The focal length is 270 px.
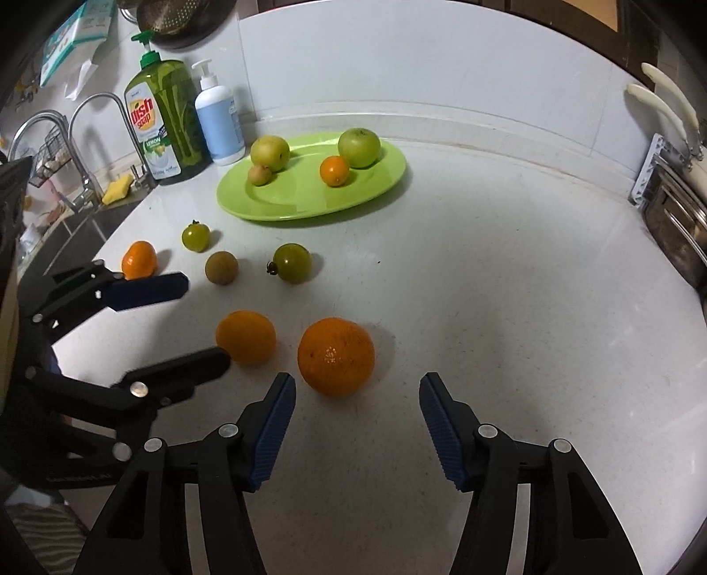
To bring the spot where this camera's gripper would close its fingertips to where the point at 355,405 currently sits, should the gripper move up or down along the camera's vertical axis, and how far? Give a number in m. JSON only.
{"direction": "down", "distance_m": 0.020}

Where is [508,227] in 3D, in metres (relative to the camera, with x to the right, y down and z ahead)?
(0.149, -0.076, 0.232)

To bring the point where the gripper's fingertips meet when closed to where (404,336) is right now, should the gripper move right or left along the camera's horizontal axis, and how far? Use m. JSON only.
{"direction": "right", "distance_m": 0.029}

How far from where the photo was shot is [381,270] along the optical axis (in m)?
0.203

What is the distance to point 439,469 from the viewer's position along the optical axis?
0.120 meters

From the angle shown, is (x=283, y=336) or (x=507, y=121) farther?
(x=507, y=121)

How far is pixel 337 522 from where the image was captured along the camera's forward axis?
0.106 m

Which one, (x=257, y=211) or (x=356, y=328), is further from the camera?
(x=257, y=211)

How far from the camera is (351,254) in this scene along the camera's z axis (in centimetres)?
21.5

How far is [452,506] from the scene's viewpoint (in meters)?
0.107

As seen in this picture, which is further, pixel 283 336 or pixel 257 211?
pixel 257 211

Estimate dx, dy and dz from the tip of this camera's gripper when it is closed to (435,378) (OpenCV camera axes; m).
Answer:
(0.031, -0.006, -0.023)

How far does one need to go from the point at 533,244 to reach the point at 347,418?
0.736ft

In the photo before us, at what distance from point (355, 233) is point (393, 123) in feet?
0.814

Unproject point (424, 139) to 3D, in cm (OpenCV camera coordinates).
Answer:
(10.4, -25.2, 35.5)

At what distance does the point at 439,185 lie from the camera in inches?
10.91

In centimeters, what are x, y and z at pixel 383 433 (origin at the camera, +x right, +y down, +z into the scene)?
(1.4, 6.9, 13.5)

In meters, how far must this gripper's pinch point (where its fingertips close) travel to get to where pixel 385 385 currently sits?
0.028

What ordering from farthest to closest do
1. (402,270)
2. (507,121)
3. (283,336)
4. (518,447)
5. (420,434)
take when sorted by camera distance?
(507,121) → (402,270) → (283,336) → (420,434) → (518,447)

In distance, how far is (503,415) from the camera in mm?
134

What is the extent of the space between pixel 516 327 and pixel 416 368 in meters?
0.080

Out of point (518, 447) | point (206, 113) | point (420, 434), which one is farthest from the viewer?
point (206, 113)

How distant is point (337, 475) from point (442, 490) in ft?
0.184

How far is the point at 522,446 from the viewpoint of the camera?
6.6cm

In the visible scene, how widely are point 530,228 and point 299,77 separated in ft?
1.275

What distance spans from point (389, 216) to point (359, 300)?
101mm

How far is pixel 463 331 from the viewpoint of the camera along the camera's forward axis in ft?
0.554
